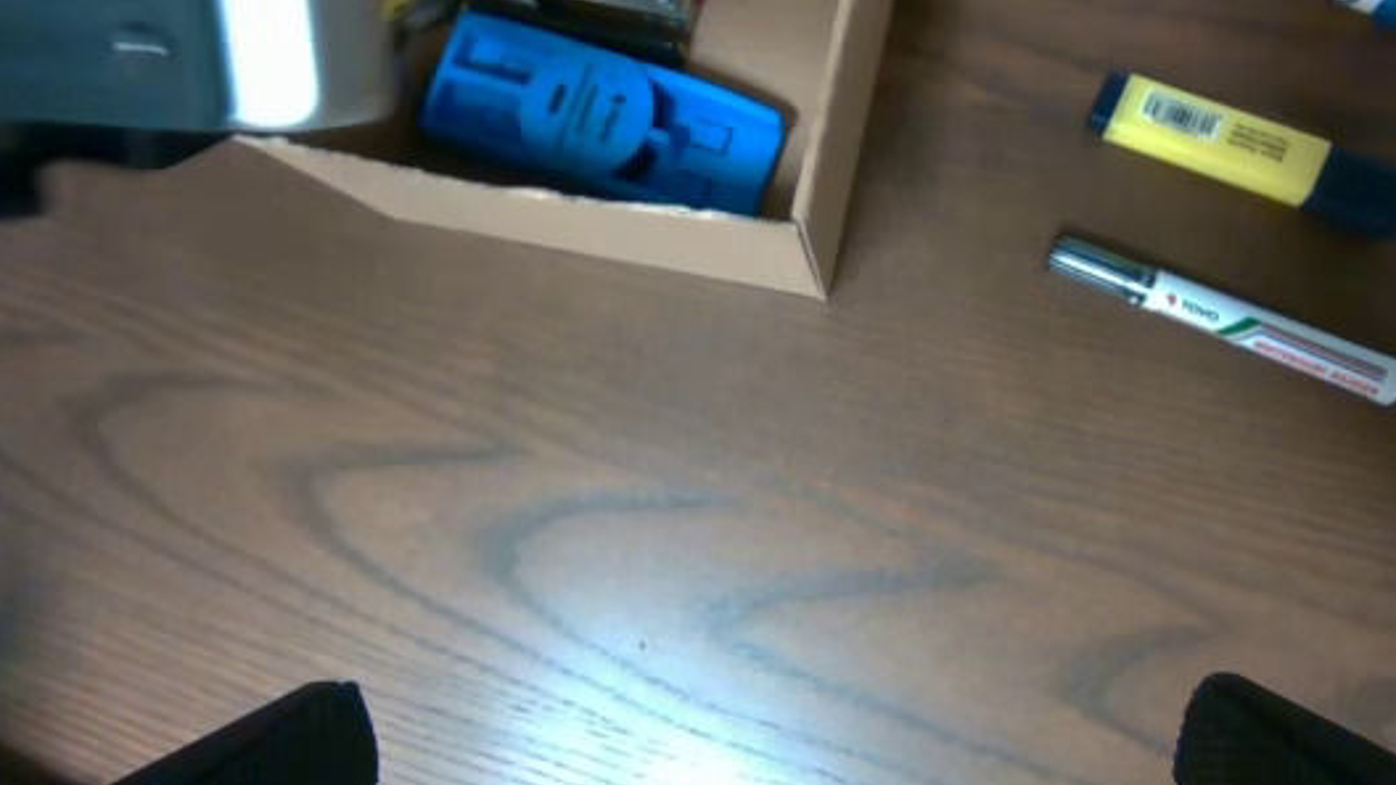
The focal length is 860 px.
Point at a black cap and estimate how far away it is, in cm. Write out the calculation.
Location: (1365, 196)
Edges: (1351, 227), (1376, 163)
Size in pixels = sqrt((1376 - 1351)^2 + (227 - 163)^2) = 69 px
Physical size ≈ 2.3 cm
Distance from the camera = focal length * physical size / size in pixels = 860 * 2.3 / 69 = 28.7 cm
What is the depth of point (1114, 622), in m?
0.319
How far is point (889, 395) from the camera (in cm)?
33.6
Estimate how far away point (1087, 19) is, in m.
0.336
